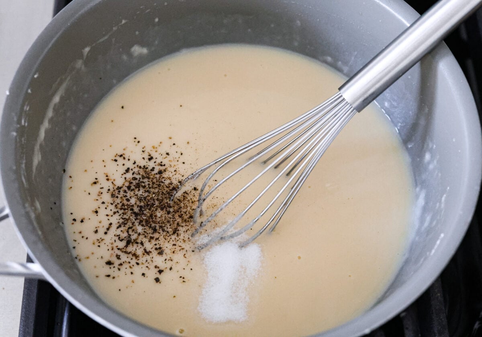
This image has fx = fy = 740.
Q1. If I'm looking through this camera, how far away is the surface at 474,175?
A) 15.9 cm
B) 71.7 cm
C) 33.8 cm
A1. C) 33.8 cm

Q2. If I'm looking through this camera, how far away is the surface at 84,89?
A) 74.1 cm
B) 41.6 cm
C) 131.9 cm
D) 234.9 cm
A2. B) 41.6 cm

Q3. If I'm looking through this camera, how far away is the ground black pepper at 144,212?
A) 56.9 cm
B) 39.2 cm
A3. B) 39.2 cm

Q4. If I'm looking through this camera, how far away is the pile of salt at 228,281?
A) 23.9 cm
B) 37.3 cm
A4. B) 37.3 cm

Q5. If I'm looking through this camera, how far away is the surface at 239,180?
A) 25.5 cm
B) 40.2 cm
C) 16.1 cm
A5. B) 40.2 cm

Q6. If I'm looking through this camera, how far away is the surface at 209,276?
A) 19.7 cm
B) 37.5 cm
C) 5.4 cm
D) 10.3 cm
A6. B) 37.5 cm

